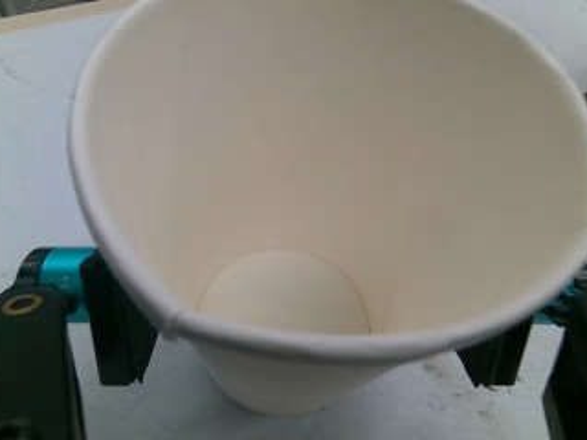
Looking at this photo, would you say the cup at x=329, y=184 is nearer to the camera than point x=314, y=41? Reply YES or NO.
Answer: NO
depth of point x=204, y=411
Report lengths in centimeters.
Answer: roughly 11.0 centimeters
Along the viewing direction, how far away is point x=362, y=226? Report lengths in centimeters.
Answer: roughly 10.1 centimeters
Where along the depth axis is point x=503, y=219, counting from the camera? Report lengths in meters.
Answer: roughly 0.067 meters
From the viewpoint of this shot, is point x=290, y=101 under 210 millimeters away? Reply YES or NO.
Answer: YES
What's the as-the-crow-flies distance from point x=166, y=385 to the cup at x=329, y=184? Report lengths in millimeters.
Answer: roughly 75 millimeters
